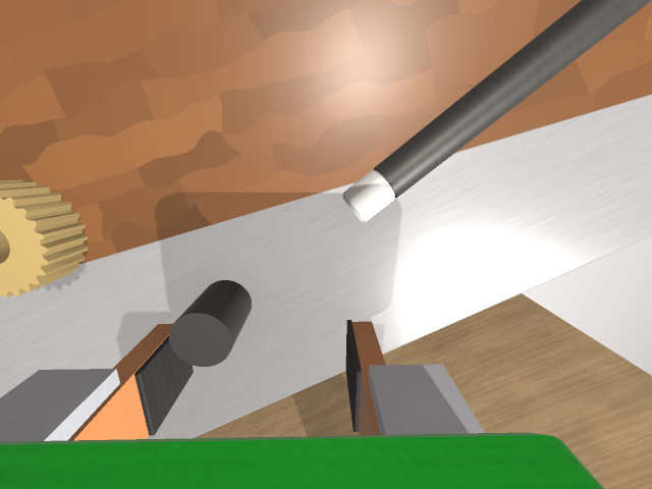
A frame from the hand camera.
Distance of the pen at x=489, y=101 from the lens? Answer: 2.6 in
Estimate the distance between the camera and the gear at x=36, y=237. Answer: 2.8 in
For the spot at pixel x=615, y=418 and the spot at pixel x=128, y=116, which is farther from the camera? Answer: the spot at pixel x=615, y=418
